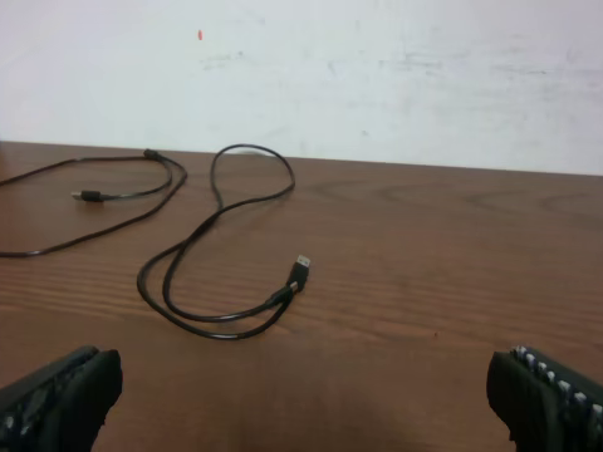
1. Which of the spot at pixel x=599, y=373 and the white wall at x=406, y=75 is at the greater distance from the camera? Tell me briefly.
It's the white wall at x=406, y=75.
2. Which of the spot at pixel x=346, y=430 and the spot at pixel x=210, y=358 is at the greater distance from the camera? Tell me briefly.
It's the spot at pixel x=210, y=358.
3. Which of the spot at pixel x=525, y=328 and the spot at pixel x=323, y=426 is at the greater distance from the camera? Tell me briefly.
It's the spot at pixel x=525, y=328.
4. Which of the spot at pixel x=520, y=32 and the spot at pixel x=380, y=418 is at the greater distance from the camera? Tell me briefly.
It's the spot at pixel x=520, y=32.
